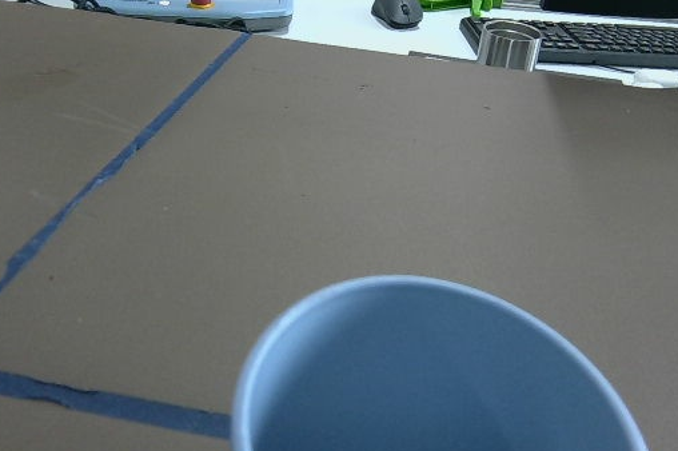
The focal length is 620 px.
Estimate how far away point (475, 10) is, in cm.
101.0
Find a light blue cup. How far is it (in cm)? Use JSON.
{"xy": [393, 383], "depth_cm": 15.1}
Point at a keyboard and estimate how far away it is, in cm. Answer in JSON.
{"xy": [570, 43], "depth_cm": 88.0}
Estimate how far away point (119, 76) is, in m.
0.482
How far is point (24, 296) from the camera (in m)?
0.277
